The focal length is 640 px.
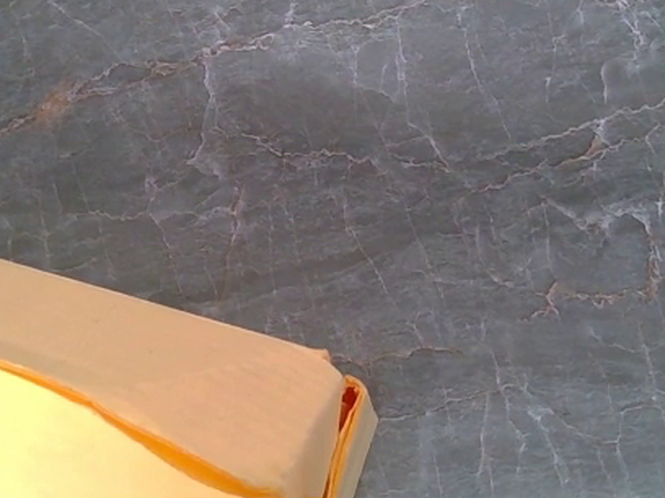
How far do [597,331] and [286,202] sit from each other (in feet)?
0.36

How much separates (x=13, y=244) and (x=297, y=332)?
0.367ft

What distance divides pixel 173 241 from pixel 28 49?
0.331 feet

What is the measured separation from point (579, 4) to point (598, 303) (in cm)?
10.4

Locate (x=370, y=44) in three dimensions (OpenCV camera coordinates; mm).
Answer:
(13, -72, 233)

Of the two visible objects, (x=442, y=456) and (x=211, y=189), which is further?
(x=211, y=189)

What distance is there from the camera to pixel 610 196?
212 millimetres

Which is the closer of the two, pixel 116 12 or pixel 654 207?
pixel 654 207

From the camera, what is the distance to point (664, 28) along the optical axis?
0.731 feet

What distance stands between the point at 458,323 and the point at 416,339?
1.5cm

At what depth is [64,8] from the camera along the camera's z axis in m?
0.25

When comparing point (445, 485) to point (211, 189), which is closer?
point (445, 485)

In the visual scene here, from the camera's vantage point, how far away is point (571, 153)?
21.7 cm

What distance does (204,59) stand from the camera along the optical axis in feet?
0.78

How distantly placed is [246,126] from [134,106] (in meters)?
0.04

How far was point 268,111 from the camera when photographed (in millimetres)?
231

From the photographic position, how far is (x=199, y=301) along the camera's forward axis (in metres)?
0.22

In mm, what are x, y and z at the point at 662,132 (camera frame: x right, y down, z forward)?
(107, -38, 215)

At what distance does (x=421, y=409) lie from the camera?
203mm

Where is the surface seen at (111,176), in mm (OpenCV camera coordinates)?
(-81, -27, 233)

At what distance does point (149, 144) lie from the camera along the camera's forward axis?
0.23 m
